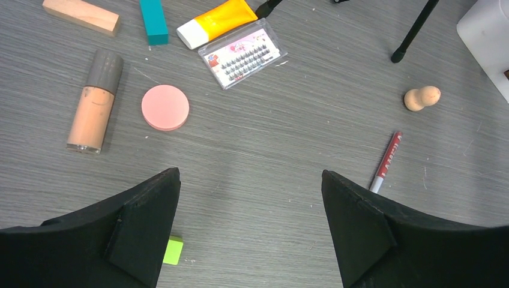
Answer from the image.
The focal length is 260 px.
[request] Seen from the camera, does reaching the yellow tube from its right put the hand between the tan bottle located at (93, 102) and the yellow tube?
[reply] No
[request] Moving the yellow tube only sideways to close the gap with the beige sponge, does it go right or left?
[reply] Right
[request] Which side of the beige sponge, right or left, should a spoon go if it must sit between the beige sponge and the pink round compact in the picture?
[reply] Left
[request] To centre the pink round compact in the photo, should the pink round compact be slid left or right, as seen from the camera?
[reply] Right
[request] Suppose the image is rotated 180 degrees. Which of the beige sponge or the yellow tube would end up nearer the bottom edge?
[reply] The yellow tube
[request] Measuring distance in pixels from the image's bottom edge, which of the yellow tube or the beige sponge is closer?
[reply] The beige sponge
